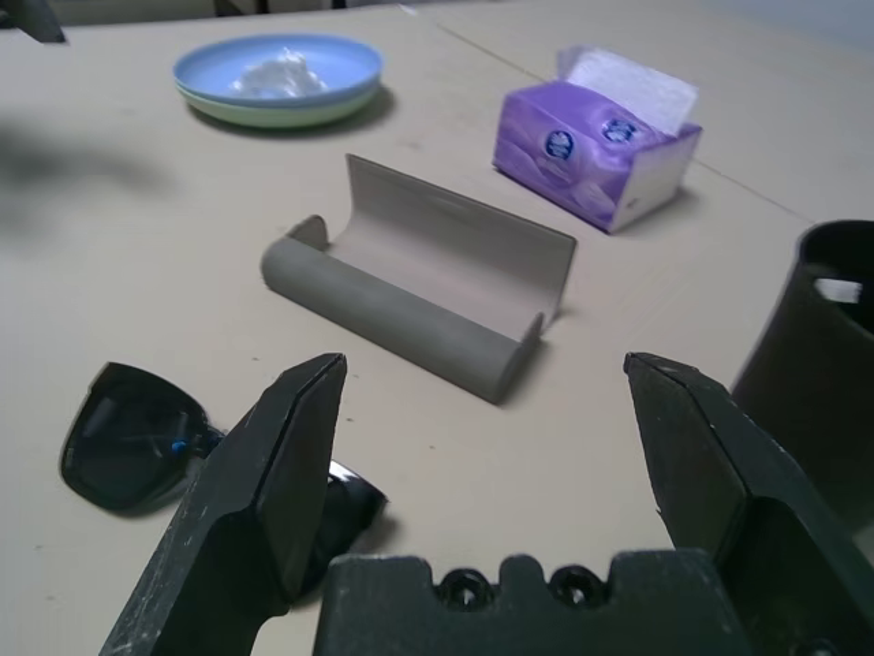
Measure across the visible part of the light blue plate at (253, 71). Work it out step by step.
Actual size ≈ 18.5 cm
Edge pixels: (174, 71), (380, 71)
Apparent size = 380 − 174 = 206 px
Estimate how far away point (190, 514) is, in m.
0.073
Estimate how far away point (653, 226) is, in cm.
39.2
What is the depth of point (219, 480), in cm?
7.9
